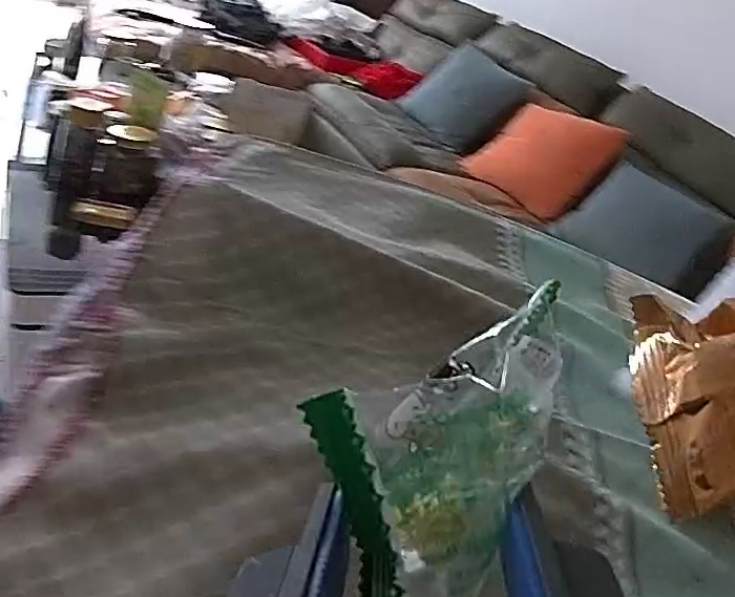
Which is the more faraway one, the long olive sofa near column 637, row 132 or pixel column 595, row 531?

The long olive sofa near column 637, row 132

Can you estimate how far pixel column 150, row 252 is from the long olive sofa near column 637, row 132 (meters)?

Approx. 1.999 m

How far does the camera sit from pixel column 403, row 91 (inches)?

Approx. 100.0 in

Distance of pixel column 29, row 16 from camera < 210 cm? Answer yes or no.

No

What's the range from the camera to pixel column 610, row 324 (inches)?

Approx. 17.3 in

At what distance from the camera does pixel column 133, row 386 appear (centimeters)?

Approx. 21.6 cm

